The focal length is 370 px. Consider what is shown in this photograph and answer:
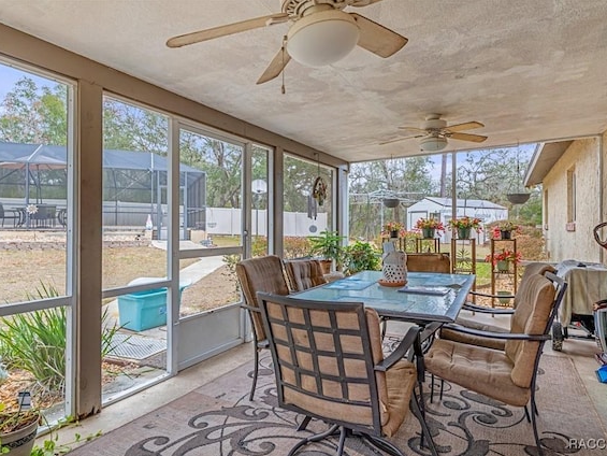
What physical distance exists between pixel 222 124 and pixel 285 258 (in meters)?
1.84

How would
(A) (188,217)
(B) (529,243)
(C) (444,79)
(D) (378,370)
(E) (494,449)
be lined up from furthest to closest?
(B) (529,243), (A) (188,217), (C) (444,79), (E) (494,449), (D) (378,370)

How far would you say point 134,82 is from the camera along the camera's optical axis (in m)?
2.83

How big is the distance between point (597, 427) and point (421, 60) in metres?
2.62

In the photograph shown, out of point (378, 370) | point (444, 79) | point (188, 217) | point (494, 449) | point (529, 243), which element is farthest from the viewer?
point (529, 243)

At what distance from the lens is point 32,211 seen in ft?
7.64

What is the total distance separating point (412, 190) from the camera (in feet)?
19.5

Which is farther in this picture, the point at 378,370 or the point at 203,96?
the point at 203,96

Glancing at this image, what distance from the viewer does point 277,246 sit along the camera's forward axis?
14.8ft

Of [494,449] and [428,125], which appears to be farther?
[428,125]

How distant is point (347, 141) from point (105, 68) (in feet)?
10.0

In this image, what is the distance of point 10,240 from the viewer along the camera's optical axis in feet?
7.42

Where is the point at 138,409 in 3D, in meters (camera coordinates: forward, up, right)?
(2.59, -1.27, -1.16)

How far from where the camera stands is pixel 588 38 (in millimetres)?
2217

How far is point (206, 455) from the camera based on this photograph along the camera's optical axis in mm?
2028

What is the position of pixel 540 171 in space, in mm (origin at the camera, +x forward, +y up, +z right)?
(7046, 1085, 4570)

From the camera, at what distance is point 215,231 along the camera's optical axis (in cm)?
373

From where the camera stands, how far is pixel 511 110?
11.8 ft

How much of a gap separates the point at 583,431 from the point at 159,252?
326cm

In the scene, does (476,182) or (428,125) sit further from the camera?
(476,182)

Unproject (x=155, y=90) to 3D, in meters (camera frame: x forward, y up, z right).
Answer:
(3.00, 1.12, -1.21)

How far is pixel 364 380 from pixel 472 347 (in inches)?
51.0

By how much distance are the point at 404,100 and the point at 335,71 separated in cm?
92
